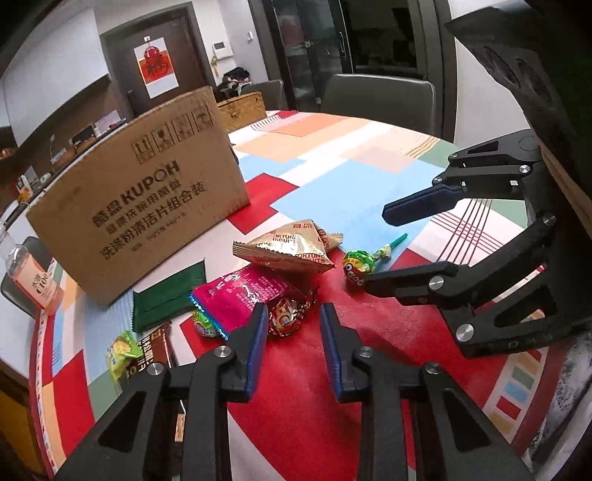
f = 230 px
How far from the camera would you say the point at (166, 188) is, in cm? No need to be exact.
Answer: The camera is 19 cm from the point at (166, 188).
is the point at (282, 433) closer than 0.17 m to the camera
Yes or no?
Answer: Yes
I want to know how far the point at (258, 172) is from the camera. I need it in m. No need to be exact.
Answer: Maybe 0.34 m.
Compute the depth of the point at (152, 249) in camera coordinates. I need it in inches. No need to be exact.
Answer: 8 in or so.
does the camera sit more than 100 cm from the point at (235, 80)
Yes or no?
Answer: Yes
